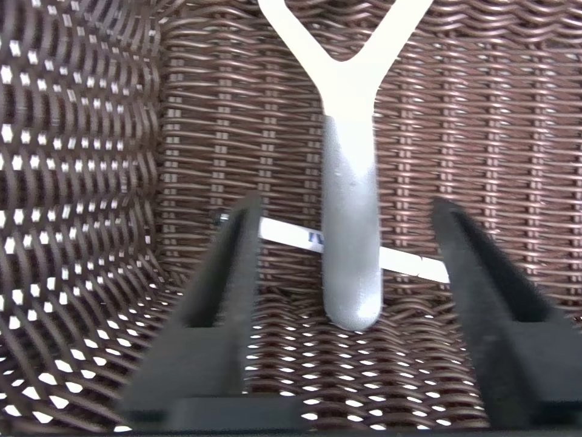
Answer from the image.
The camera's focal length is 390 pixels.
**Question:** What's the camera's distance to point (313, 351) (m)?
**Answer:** 0.150 meters

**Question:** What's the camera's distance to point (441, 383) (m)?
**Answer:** 0.136 meters

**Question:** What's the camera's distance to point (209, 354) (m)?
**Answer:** 0.077 meters

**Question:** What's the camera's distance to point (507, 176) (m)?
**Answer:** 0.182 meters

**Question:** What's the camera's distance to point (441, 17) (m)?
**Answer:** 0.173 meters

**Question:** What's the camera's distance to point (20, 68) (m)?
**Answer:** 0.117 meters

